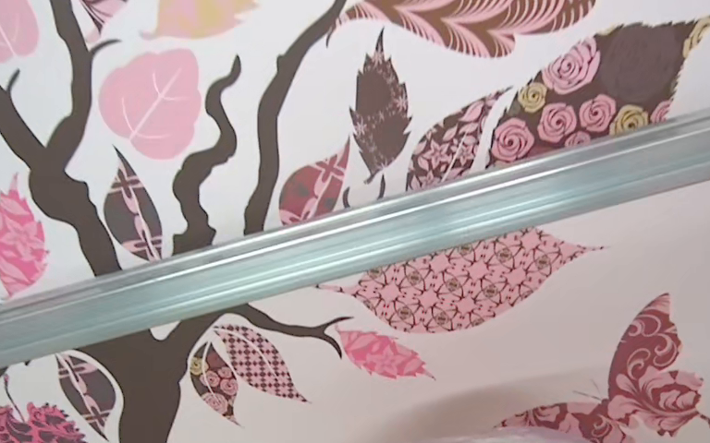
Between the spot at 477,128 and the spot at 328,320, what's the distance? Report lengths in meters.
Roughly 0.167 meters
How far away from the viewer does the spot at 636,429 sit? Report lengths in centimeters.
Roughly 49.0 centimeters
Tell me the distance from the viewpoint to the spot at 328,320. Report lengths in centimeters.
Roughly 44.9 centimeters
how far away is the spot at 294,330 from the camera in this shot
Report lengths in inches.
Roughly 17.8 inches
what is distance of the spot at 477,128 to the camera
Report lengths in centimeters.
Roughly 37.8 centimeters
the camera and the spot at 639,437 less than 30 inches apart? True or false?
True
